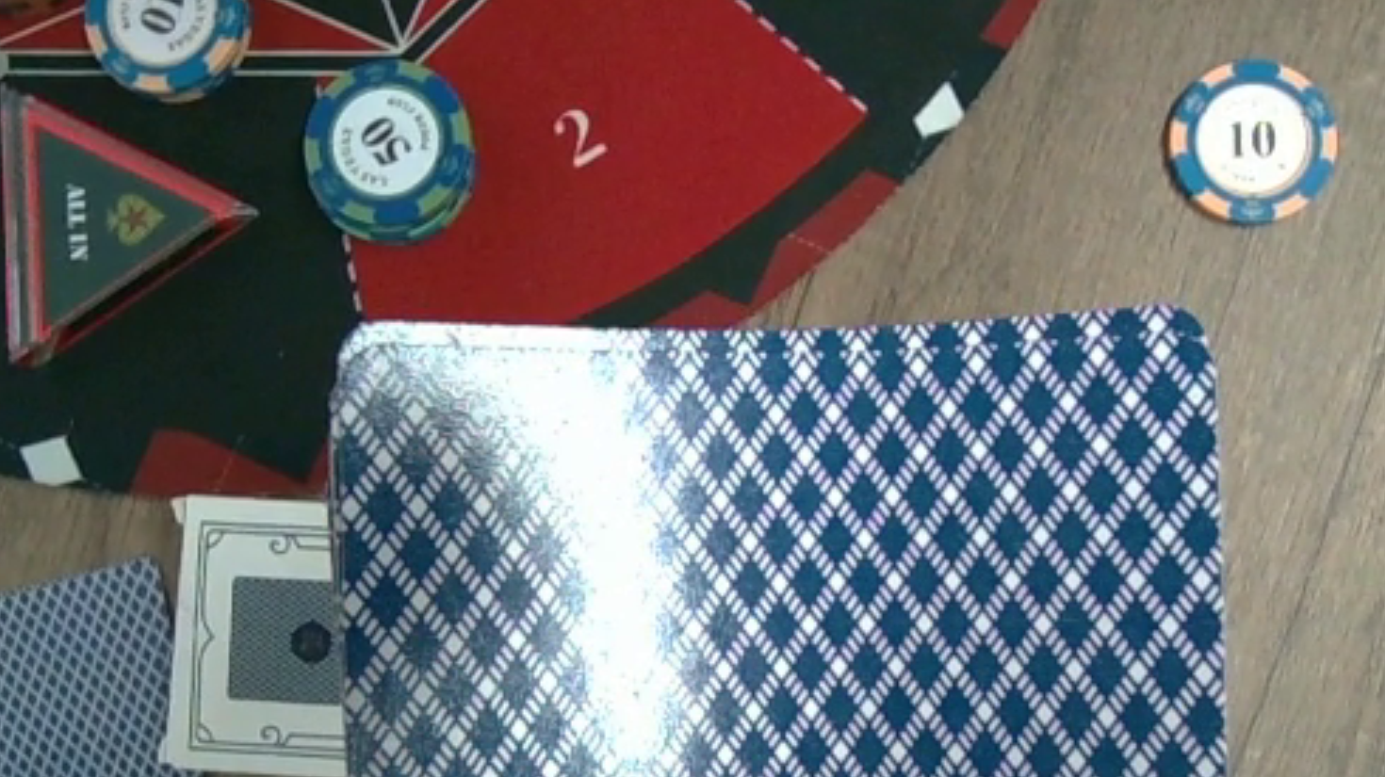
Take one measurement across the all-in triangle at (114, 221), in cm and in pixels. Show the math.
Physical size: about 6.2 cm
Opposite edges: (7, 225), (253, 216)
Apparent size = sqrt((253 - 7)^2 + (225 - 216)^2) = 246 px
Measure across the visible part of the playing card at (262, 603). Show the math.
Physical size: about 6.4 cm
Opposite edges: (253, 774), (268, 500)
Apparent size = sqrt((268 - 253)^2 + (774 - 500)^2) = 274 px
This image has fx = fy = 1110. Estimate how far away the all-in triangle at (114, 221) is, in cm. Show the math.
Depth = focal length * physical size / apparent size = 1110 * 6.2 / 246 = 28.0 cm
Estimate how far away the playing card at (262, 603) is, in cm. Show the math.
Depth = focal length * physical size / apparent size = 1110 * 6.4 / 274 = 25.9 cm
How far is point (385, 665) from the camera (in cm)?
7.2
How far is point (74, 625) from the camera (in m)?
0.278
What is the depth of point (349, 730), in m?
0.071
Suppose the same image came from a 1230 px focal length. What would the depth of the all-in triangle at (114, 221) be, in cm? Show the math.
Depth = focal length * physical size / apparent size = 1230 * 6.2 / 246 = 31.0 cm
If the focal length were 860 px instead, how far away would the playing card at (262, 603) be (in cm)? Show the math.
Depth = focal length * physical size / apparent size = 860 * 6.4 / 274 = 20.1 cm
